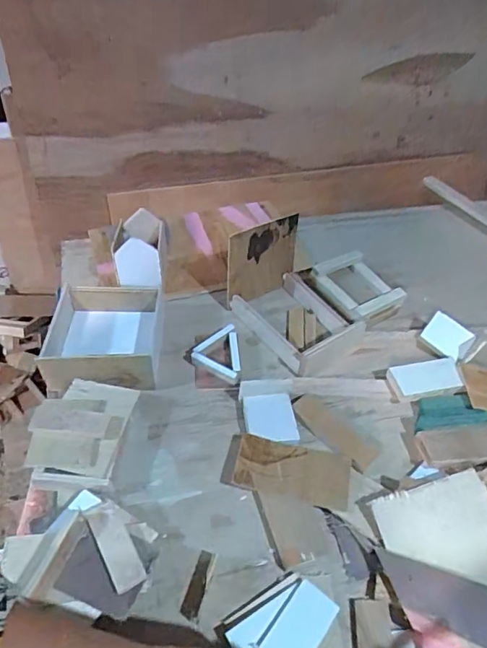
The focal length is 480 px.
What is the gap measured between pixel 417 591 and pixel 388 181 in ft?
4.158

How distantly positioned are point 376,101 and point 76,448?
120.7 centimetres

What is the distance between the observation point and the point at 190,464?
1.920 feet

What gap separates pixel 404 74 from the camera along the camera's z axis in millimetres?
1292

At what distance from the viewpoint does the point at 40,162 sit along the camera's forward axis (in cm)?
110.6

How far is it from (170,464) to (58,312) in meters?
0.293

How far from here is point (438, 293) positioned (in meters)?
0.793

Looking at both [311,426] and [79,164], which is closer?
[311,426]

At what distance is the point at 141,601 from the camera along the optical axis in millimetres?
476

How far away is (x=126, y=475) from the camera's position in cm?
56.8

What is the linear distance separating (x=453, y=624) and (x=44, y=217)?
1.182 metres

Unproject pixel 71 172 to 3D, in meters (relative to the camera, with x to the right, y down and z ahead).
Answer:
(-0.417, -0.368, 1.171)

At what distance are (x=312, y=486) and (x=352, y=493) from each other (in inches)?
1.83

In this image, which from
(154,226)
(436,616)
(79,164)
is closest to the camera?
(436,616)

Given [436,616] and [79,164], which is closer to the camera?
[436,616]

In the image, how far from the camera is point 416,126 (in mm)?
1415

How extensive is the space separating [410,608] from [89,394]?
0.424 metres

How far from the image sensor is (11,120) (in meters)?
1.261

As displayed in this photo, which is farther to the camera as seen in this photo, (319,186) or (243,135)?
(319,186)

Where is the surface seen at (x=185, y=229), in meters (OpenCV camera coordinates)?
(-0.105, -0.170, 0.873)

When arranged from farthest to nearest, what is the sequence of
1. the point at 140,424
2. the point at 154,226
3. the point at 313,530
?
the point at 154,226 → the point at 140,424 → the point at 313,530

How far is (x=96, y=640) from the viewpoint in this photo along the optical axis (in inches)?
13.71

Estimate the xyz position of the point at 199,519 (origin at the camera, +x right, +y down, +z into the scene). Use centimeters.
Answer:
(-4.9, 21.8, 53.7)
